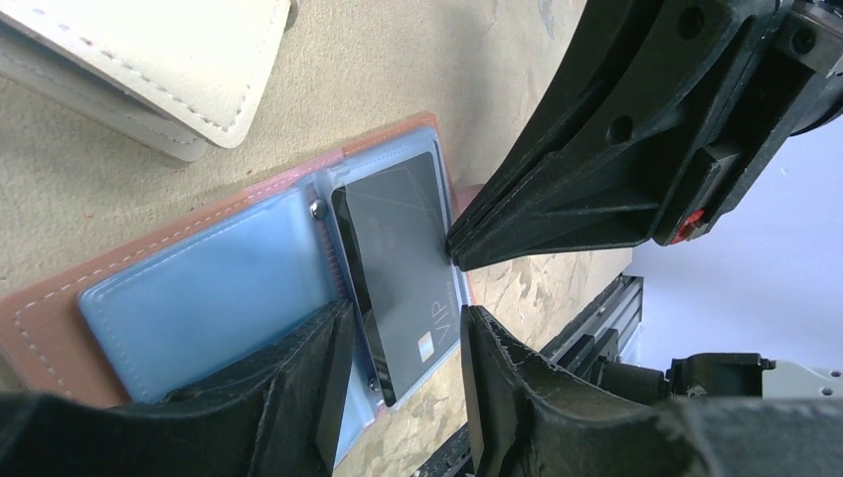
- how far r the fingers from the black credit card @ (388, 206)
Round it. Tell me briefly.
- It's 4 cm.
